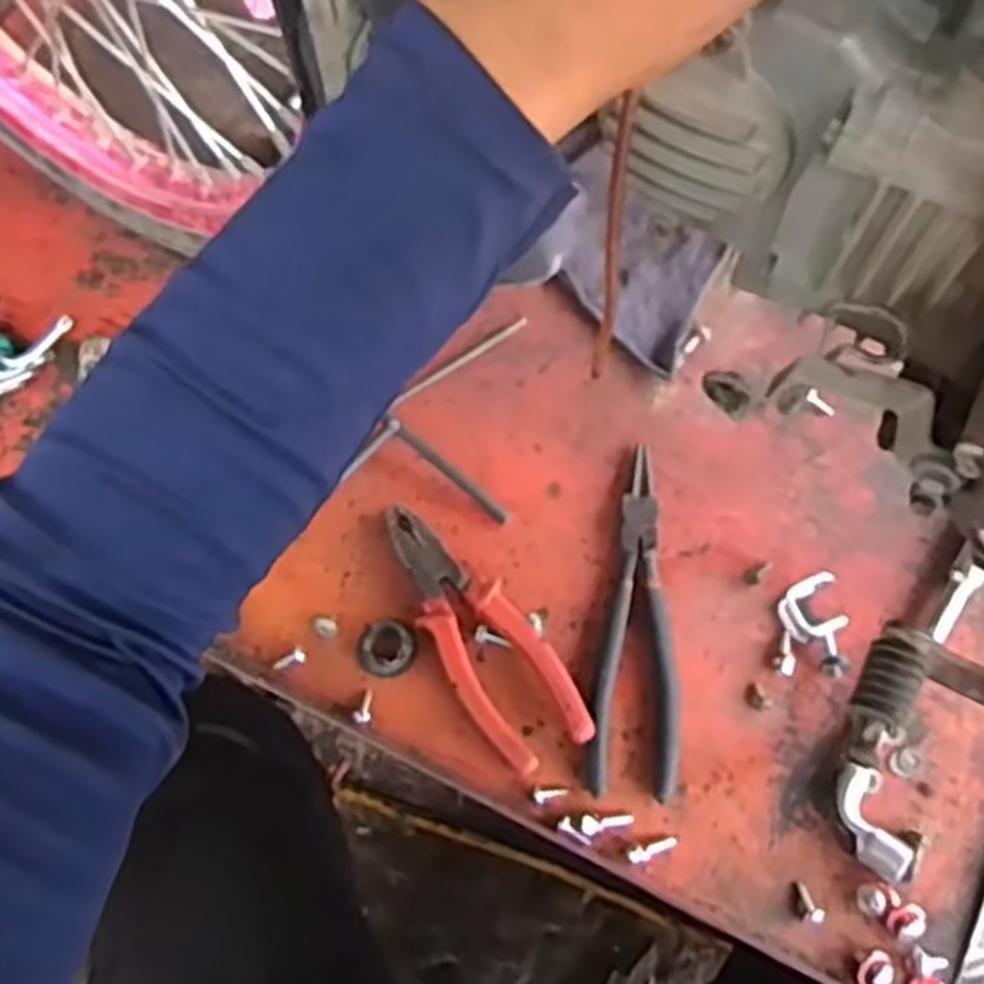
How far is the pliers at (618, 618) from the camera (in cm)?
62.3
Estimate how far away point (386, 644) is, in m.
0.617
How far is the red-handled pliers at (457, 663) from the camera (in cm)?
61.7
